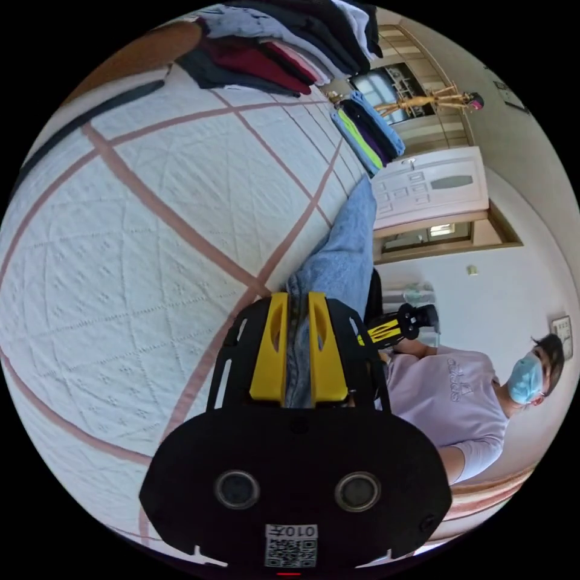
1. For pixel (287, 161) and pixel (267, 197), which is farther from the camera?
Pixel (287, 161).
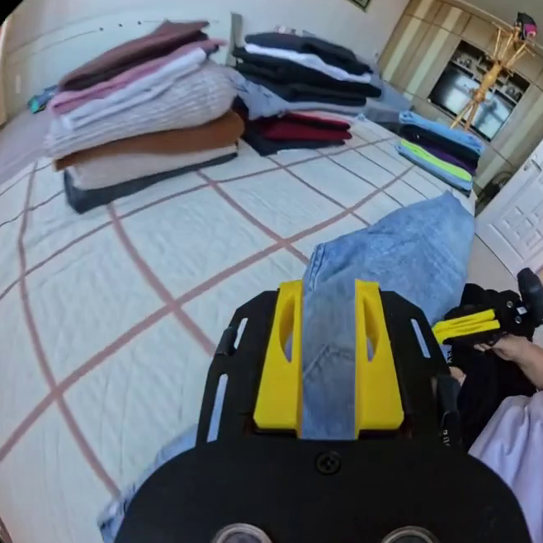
2. For pixel (258, 394) and pixel (423, 94), which is farther from the camera?
Pixel (423, 94).
